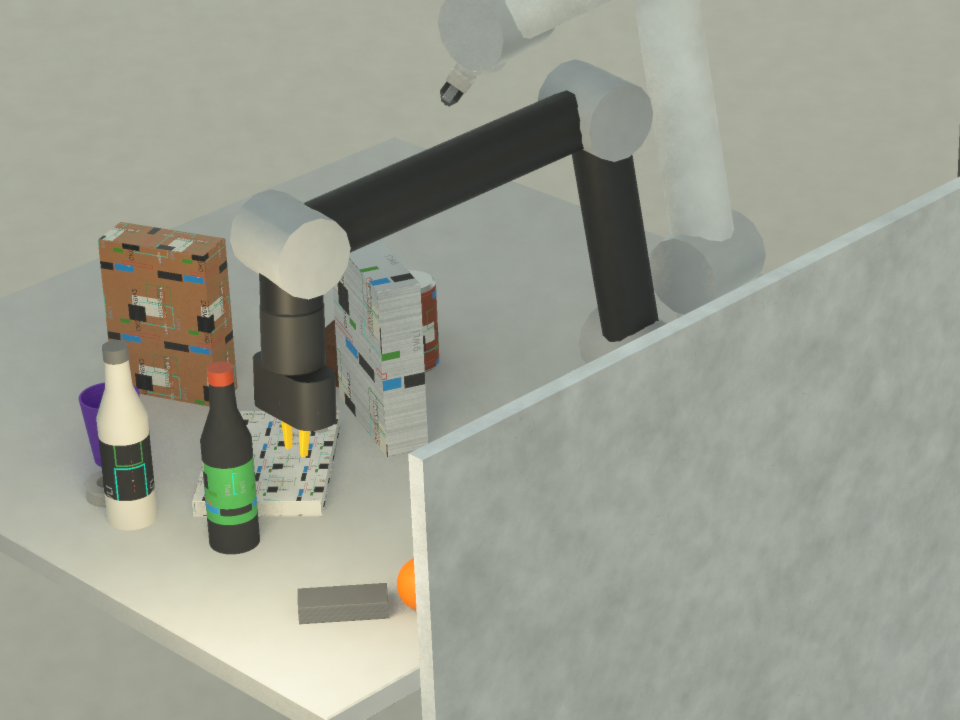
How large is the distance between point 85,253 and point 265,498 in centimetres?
298.9

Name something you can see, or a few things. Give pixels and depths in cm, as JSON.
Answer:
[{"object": "box", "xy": [382, 348], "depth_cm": 355.6}]

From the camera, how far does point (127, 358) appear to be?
341.1 centimetres

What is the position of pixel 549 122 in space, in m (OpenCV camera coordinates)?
(0.079, -0.271, 3.351)

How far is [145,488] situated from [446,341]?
581 mm

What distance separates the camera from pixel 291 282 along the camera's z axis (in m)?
3.196

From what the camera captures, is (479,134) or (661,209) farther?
(661,209)

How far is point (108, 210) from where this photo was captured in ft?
21.659

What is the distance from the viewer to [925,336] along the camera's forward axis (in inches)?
133.21

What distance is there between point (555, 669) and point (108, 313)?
962 mm

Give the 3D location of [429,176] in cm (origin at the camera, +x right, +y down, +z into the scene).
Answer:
(-5.6, -20.5, 328.1)

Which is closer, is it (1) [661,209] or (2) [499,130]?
(2) [499,130]

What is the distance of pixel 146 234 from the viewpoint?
372.1 cm

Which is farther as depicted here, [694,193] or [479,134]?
[694,193]

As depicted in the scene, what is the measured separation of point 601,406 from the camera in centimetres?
299.2

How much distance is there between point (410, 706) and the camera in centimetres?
479.4

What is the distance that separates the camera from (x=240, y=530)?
11.212 ft

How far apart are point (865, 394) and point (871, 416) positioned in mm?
36
